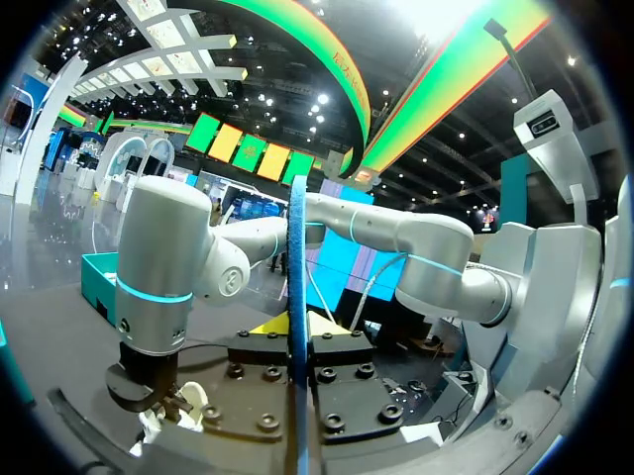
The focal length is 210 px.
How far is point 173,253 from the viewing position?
159 millimetres

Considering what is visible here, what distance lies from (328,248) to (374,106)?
3.96 meters

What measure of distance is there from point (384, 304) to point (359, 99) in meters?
3.67

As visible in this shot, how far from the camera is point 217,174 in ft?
20.76

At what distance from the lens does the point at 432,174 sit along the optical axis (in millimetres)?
5613

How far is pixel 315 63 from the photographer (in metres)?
3.22

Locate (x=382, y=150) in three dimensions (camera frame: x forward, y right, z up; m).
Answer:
(4.668, 1.807, 2.134)

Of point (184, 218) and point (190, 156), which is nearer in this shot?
point (184, 218)

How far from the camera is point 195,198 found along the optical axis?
6.85 inches

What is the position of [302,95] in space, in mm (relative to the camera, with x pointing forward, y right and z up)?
(4380, -180, 3537)

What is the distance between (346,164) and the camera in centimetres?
614.7

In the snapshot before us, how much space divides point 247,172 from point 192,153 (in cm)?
216.2

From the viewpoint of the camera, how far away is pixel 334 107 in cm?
447.8

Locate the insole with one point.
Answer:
(298,248)

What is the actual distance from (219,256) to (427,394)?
250.0 centimetres

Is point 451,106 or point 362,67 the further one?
point 362,67

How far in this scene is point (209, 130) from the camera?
5608mm

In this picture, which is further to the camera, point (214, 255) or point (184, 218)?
point (214, 255)
